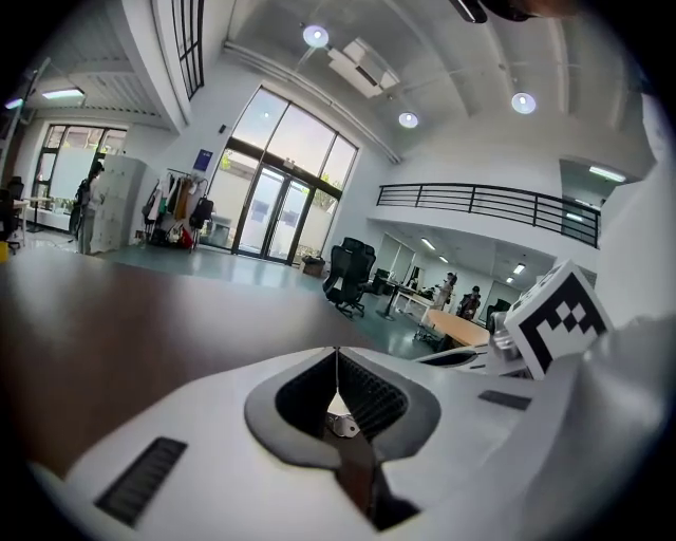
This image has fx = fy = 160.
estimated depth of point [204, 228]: 3.01 m
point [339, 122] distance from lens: 3.58 m
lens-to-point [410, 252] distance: 6.71 m
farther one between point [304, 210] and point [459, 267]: point [459, 267]
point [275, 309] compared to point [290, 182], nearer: point [275, 309]
